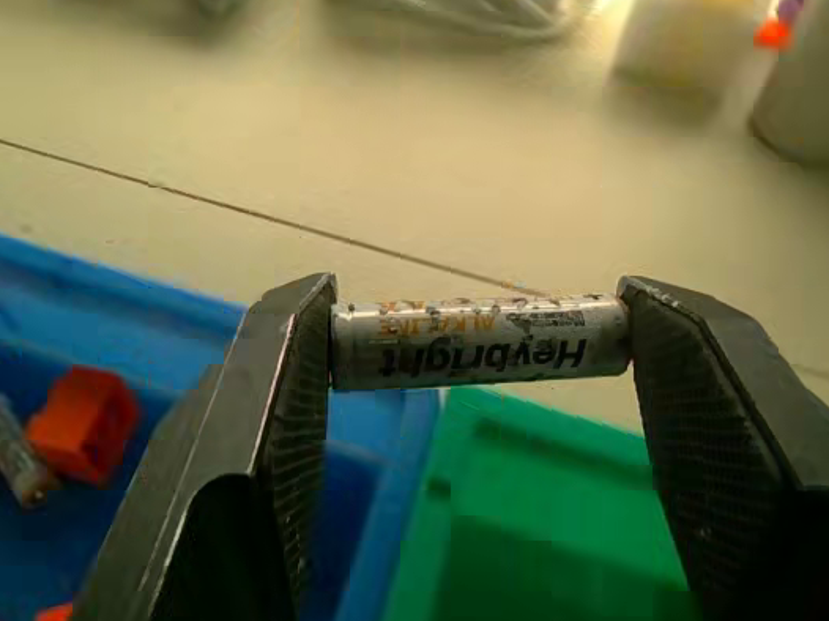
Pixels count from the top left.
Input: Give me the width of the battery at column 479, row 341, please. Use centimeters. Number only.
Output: 1.3
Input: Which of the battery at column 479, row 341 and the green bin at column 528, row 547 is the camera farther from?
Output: green bin
